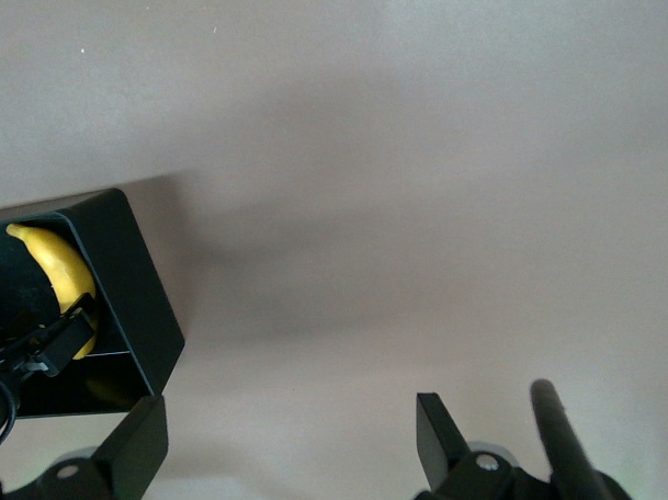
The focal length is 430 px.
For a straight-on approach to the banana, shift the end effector 11 inches to the left and 0 inches up.
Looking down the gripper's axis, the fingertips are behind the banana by 12 inches.
